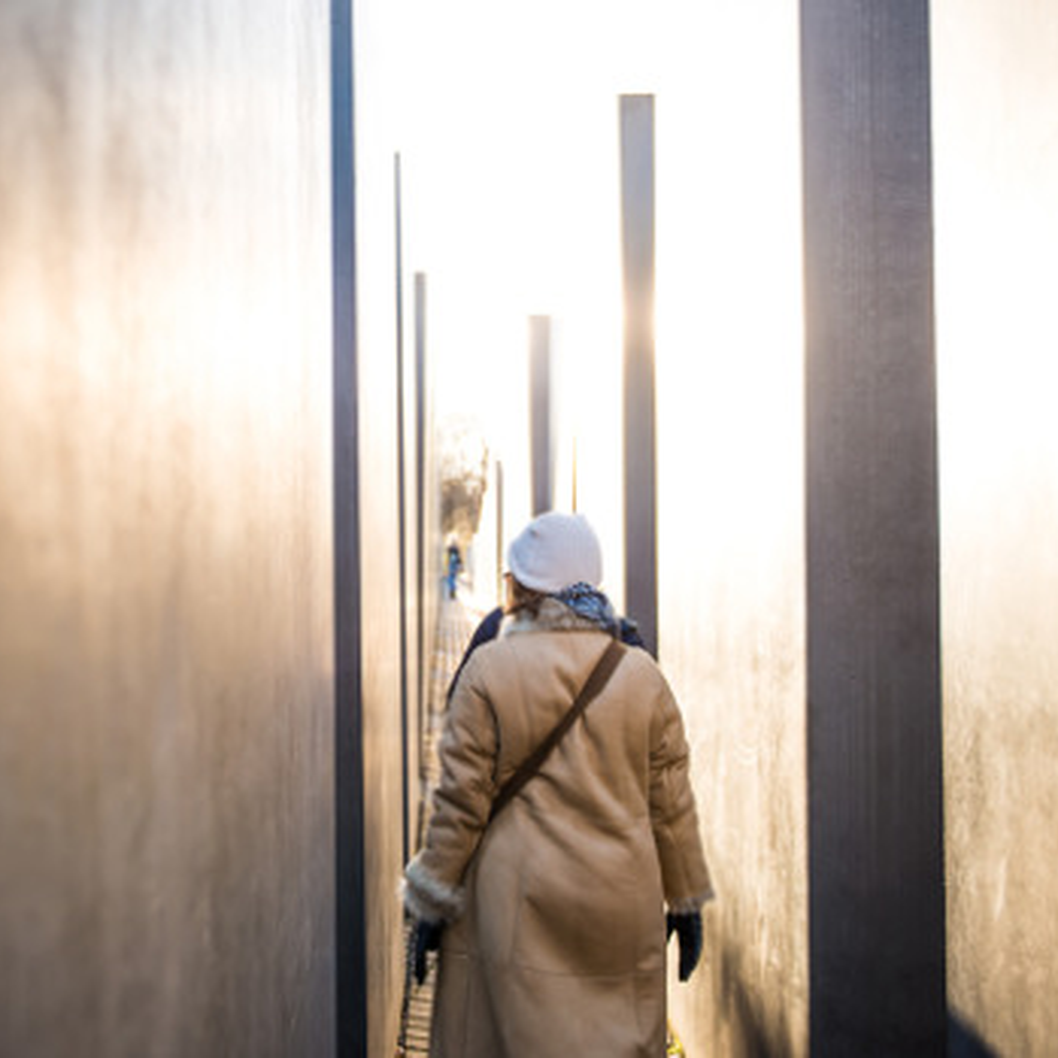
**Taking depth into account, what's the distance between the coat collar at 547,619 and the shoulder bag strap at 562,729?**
The segment joining the coat collar at 547,619 and the shoulder bag strap at 562,729 has a length of 0.25 meters.

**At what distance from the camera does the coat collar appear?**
Looking through the camera, the coat collar is about 2.88 meters away.

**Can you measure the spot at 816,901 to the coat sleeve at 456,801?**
The Euclidean distance from the spot at 816,901 to the coat sleeve at 456,801 measures 0.82 meters.

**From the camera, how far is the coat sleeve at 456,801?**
The range from the camera to the coat sleeve at 456,801 is 2.81 meters.

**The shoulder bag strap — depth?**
The image puts the shoulder bag strap at a depth of 2.78 meters.

